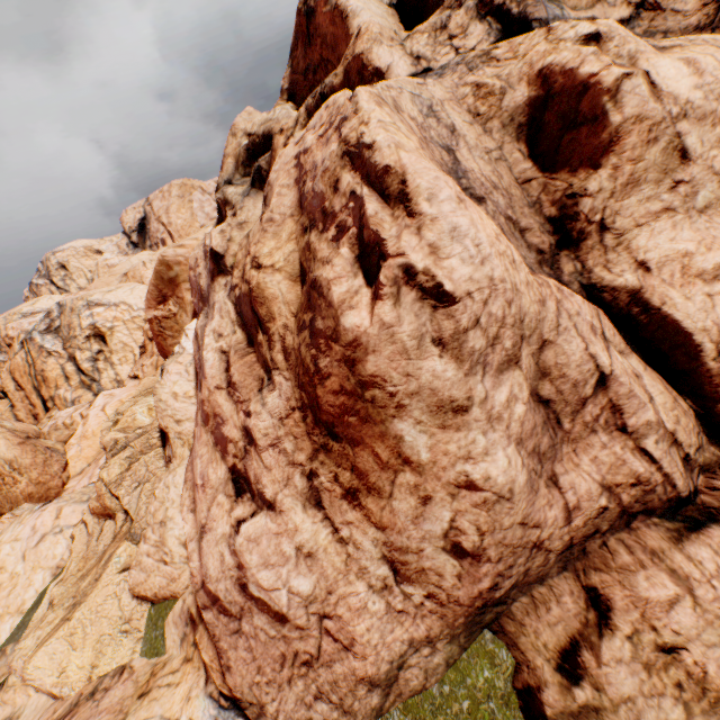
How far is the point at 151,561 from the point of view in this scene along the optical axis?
650cm

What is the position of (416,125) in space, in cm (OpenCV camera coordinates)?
(61, -250, 384)

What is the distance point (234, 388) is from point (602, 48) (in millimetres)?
5559

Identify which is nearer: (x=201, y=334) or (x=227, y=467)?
(x=227, y=467)

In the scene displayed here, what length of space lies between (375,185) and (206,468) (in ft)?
13.7

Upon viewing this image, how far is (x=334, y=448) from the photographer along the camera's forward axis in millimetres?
3590

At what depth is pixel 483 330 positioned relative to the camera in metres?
2.89

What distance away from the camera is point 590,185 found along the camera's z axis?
3.73 meters

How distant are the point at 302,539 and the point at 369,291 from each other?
267 centimetres

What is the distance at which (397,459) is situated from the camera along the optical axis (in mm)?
3281

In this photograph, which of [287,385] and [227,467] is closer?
[287,385]

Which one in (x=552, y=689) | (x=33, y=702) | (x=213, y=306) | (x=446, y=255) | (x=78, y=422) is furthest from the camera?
(x=78, y=422)

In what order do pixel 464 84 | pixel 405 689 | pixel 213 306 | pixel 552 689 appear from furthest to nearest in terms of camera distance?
pixel 213 306 → pixel 464 84 → pixel 405 689 → pixel 552 689

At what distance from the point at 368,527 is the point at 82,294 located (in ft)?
174

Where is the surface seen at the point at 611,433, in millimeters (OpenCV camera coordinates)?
(2408, 706, 3447)

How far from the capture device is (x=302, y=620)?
3926 mm

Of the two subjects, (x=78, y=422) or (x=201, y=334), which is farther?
(x=78, y=422)

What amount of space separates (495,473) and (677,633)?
1.97 meters

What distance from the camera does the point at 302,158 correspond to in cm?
476

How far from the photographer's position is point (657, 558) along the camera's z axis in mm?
3232

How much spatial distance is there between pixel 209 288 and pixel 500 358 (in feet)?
17.8

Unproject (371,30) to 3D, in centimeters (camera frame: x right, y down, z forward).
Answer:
(16, -458, 502)

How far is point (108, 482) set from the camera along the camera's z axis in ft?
27.2
